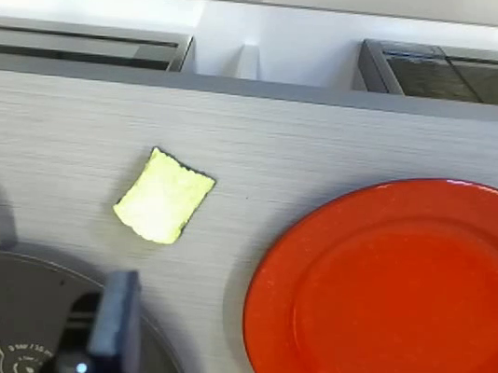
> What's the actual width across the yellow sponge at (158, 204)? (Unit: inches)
1.9in.
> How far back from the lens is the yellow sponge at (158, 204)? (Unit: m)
0.516m.
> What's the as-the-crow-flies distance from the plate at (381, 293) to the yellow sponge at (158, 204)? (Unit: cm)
19.2cm.
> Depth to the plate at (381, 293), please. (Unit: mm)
544mm.
